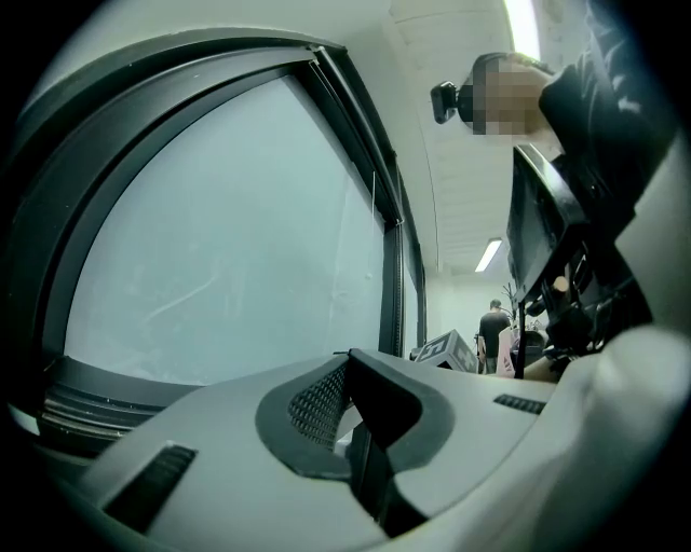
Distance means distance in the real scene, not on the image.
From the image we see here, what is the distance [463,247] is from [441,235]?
0.709 meters

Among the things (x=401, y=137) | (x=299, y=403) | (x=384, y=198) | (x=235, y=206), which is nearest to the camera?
(x=299, y=403)

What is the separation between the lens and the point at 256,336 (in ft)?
0.683

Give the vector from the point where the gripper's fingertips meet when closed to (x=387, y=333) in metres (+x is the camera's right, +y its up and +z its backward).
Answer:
(0.157, -0.188, -0.535)

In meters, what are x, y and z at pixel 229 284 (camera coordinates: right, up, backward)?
(-0.151, -0.011, -0.182)

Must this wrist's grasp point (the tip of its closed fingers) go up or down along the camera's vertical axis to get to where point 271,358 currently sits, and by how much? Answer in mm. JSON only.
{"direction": "down", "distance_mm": 76}

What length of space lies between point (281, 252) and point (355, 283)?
0.287 meters

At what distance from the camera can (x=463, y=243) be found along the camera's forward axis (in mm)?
2566

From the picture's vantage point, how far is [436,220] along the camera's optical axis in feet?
6.870

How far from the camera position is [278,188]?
258 millimetres

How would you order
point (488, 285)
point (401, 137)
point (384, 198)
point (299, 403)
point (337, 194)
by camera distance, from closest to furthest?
point (299, 403), point (337, 194), point (384, 198), point (401, 137), point (488, 285)

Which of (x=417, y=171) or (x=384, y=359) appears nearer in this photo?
(x=384, y=359)

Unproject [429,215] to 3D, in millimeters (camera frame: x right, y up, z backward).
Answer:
(1130, 841, -2038)

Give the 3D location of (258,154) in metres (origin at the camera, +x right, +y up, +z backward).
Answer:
(-0.149, 0.204, -0.216)

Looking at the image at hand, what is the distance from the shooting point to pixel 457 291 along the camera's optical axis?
3301 millimetres

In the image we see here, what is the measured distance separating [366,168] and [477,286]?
400.0cm

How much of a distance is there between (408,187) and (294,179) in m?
1.850

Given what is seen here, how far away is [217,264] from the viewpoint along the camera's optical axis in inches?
6.65

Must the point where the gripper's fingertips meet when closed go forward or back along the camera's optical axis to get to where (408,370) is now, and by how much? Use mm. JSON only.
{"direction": "back", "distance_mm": 32}

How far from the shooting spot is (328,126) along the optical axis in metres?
0.419

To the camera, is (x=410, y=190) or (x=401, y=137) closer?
(x=401, y=137)

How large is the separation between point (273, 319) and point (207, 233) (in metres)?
0.154

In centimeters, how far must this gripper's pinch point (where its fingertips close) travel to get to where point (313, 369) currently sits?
3.8

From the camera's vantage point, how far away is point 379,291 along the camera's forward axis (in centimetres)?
69.6

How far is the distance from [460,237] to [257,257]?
3.132m

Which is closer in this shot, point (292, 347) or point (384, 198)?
point (292, 347)

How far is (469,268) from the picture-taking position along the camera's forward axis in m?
3.264
